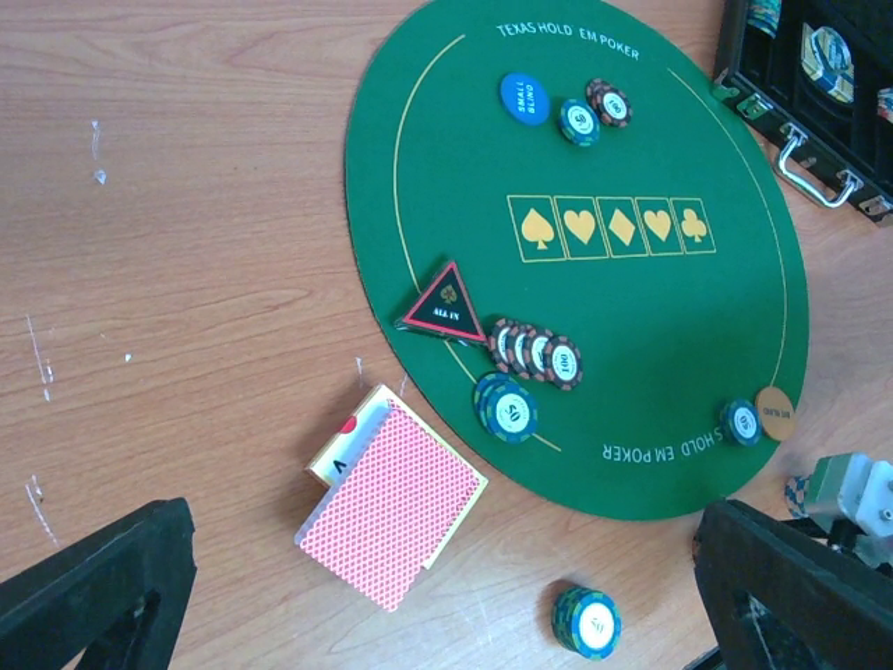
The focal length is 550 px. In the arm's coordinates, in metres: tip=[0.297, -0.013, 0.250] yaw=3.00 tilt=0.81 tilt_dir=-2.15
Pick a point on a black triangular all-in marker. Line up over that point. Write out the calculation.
Black triangular all-in marker: at (441, 313)
Where the gripper would land: (269, 506)
Error right in the picture ≈ 0.099 m
Error up in the picture ≈ 0.123 m
Picture right, in the arm's axes = (cos(yaw), sin(yaw)) = (cos(3.00), sin(3.00)) = (-0.990, 0.141)
Picture up, in the arm's axes = (-sin(yaw), cos(yaw)) = (-0.141, -0.990)
Move = error right × picture right + error up × picture up = 0.099 × (-0.990, 0.141) + 0.123 × (-0.141, -0.990) = (-0.115, -0.108) m
Target = tip + move = (0.297, -0.013) + (-0.115, -0.108) = (0.182, -0.121) m
Length of the move = √((-0.115)² + (-0.108)²) = 0.158 m
Already lined up (within 0.02 m)? 0.158 ≥ 0.02, so no
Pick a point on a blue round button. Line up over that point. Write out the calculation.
Blue round button: at (525, 98)
Where the gripper would land: (269, 506)
Error right in the picture ≈ 0.176 m
Error up in the picture ≈ 0.325 m
Picture right, in the arm's axes = (cos(yaw), sin(yaw)) = (cos(3.00), sin(3.00)) = (-0.990, 0.141)
Picture up, in the arm's axes = (-sin(yaw), cos(yaw)) = (-0.141, -0.990)
Move = error right × picture right + error up × picture up = 0.176 × (-0.990, 0.141) + 0.325 × (-0.141, -0.990) = (-0.220, -0.297) m
Target = tip + move = (0.297, -0.013) + (-0.220, -0.297) = (0.077, -0.310) m
Length of the move = √((-0.220)² + (-0.297)²) = 0.370 m
Already lined up (within 0.02 m)? 0.370 ≥ 0.02, so no
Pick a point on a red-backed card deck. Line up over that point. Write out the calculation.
Red-backed card deck: at (383, 519)
Where the gripper would land: (269, 506)
Error right in the picture ≈ 0.056 m
Error up in the picture ≈ -0.006 m
Picture right, in the arm's axes = (cos(yaw), sin(yaw)) = (cos(3.00), sin(3.00)) = (-0.990, 0.141)
Picture up, in the arm's axes = (-sin(yaw), cos(yaw)) = (-0.141, -0.990)
Move = error right × picture right + error up × picture up = 0.056 × (-0.990, 0.141) + (-0.006) × (-0.141, -0.990) = (-0.055, 0.014) m
Target = tip + move = (0.297, -0.013) + (-0.055, 0.014) = (0.242, 0.001) m
Length of the move = √((-0.055)² + 0.014²) = 0.057 m
Already lined up (within 0.02 m)? 0.057 ≥ 0.02, so no
